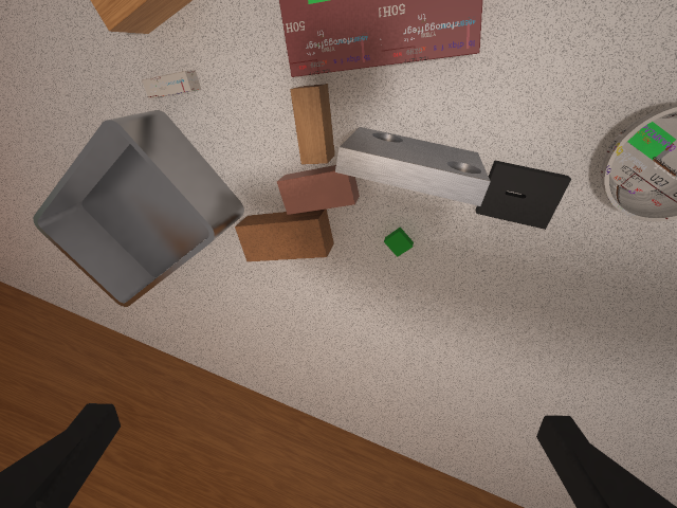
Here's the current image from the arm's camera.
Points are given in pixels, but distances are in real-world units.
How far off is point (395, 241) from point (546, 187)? 0.183 meters
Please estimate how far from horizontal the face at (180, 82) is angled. 0 deg
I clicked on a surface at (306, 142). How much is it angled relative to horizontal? 0 deg
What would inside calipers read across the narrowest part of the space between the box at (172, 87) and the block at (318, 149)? 0.131 meters
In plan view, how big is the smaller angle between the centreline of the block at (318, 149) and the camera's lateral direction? 84 deg
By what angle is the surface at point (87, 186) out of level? 89 deg
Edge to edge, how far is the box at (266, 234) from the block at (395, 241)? 0.074 meters
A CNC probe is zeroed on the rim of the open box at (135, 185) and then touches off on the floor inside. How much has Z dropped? 0.075 meters
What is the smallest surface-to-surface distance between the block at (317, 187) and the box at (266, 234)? 0.006 meters
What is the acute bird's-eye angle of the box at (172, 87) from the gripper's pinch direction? 11 deg
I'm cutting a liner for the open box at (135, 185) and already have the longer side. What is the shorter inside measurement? 0.165 meters
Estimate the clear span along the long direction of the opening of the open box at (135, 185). 0.234 meters
